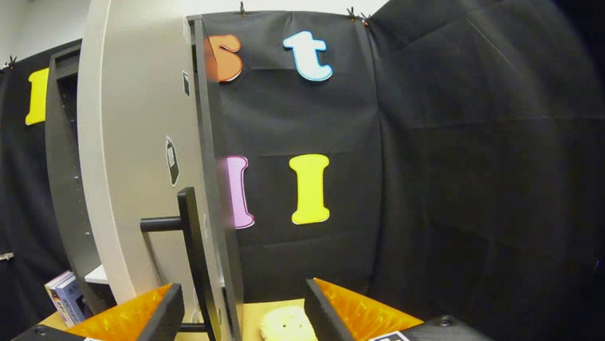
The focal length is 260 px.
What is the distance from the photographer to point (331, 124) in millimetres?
1051

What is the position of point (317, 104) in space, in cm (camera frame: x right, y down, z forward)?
(7.0, -30.4, 103.0)

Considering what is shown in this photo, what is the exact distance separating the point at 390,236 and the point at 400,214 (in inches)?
4.97

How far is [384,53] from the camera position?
1041 millimetres

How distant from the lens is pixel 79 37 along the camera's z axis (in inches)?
27.64

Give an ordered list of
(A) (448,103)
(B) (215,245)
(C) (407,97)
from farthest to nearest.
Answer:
(C) (407,97) → (A) (448,103) → (B) (215,245)

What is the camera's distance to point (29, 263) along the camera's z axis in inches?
23.11

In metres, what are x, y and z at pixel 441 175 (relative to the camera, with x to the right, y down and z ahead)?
(0.512, 0.016, 0.854)

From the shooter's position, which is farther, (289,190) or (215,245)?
(289,190)

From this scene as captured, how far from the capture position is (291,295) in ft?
3.48

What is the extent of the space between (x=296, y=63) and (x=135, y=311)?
1.08 m

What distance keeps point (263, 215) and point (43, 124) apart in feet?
3.36

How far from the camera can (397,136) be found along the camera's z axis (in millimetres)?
1060

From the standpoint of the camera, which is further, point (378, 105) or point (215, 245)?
point (378, 105)

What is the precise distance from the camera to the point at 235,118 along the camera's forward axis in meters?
0.94

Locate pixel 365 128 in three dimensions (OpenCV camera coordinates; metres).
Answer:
(0.277, -0.205, 1.096)

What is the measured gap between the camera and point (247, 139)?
0.96 m

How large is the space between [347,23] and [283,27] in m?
0.33

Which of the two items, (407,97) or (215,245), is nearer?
(215,245)

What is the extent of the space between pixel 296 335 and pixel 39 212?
3.583ft

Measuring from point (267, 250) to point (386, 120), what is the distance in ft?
2.65

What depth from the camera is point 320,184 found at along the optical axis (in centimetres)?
105.3

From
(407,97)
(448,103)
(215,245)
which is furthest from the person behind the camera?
(407,97)
